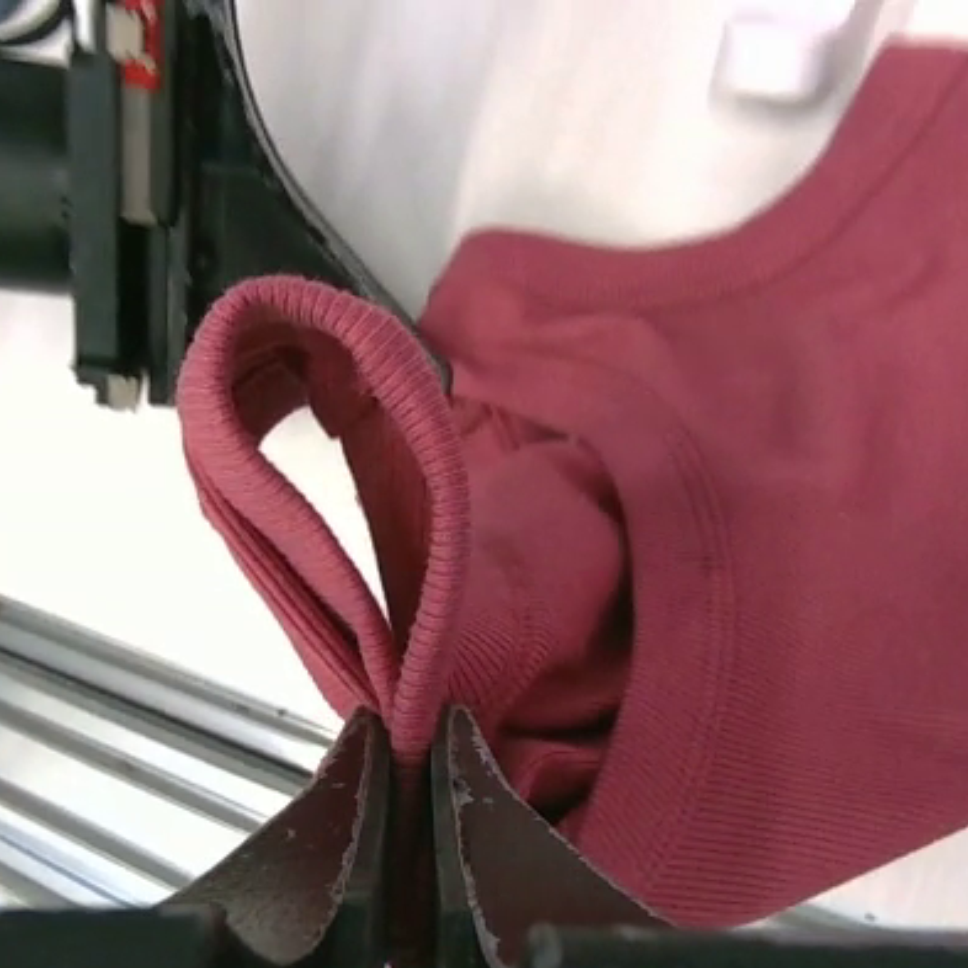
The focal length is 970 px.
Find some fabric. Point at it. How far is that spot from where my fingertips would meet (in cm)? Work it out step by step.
Where the fingertips would meet: pixel (416, 730), depth ≈ 14.9 cm
Fabric: pixel (799, 530), depth ≈ 22.7 cm
Ahead = object depth − fingertip depth = 22.7 − 14.9 = 7.8 cm
Right of the fingertips ≈ 8.8 cm
Down from the fingertips ≈ -3.6 cm
Straight-line distance = √(ahead² + right² + down²) = √(7.8² + 8.8² + (-3.6)²) = 12.3 cm
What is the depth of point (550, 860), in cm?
8.9
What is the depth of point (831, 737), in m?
0.22
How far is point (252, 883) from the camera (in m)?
0.08
